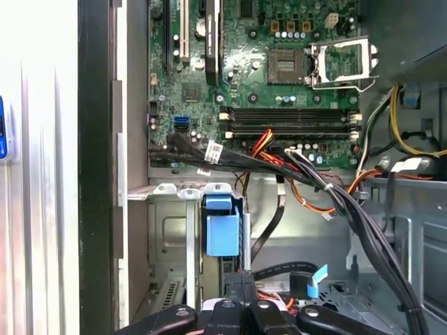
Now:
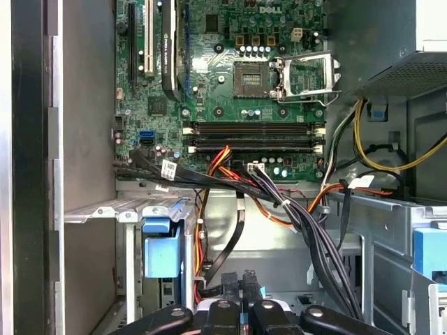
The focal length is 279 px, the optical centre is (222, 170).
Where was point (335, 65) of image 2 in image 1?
[373, 51]
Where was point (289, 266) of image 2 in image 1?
[321, 254]
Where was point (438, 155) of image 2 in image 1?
out of view
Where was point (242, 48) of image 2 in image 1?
[277, 34]
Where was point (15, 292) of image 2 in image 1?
[80, 268]
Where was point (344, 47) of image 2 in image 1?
[380, 33]
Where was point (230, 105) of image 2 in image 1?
[264, 91]
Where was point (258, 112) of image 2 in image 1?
[293, 98]
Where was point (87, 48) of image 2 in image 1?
[130, 29]
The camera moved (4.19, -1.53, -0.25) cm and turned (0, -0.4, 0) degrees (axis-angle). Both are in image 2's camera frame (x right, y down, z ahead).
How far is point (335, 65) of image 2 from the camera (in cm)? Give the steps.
In image 1: (373, 51)
Lens distortion: small
Without the rotation = (373, 51) rotated by (0, 0.4, 0) degrees = (376, 51)
Shift in x = 376 - 335 = 41 px
Pixels from centre = 376 - 222 = 154 px
Depth = (focal length * move right - pixels from centre * move ahead) / shift = (279 * 4.19 - 154 * (-0.25)) / 41 = (1169.01 - (-38.5)) / 41 = 1207.51 / 41 = 29.5 cm
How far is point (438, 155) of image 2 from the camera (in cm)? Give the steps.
In image 1: out of view, so can't triangulate
Estimated depth: about 28.5 cm
